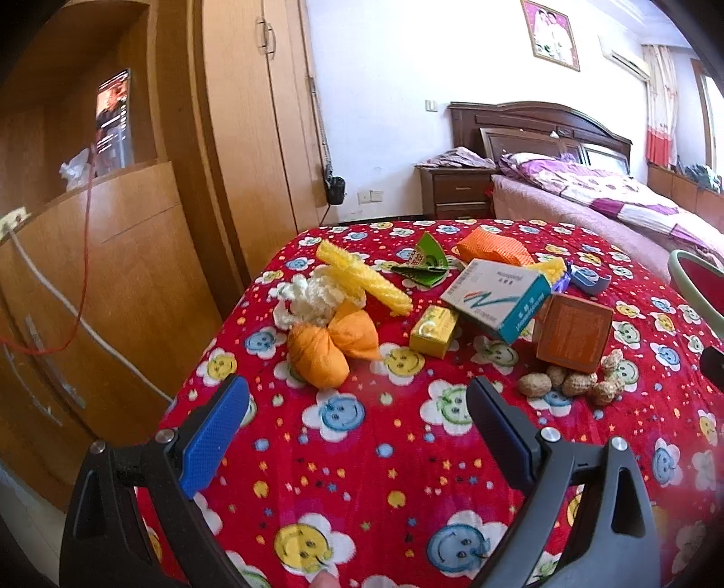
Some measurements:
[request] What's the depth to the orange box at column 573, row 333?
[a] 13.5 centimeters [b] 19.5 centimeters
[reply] [a] 13.5 centimeters
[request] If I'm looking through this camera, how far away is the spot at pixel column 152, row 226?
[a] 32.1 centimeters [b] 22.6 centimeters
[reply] [a] 32.1 centimeters
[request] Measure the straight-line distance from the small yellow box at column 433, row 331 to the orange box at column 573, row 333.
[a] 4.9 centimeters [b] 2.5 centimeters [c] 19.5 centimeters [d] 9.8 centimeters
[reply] [d] 9.8 centimeters
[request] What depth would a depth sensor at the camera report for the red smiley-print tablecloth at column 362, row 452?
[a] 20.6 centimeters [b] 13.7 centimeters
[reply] [b] 13.7 centimeters
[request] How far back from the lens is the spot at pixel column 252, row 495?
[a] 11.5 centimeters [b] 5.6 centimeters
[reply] [a] 11.5 centimeters
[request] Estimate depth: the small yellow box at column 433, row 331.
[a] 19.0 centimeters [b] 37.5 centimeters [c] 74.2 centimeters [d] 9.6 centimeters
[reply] [a] 19.0 centimeters
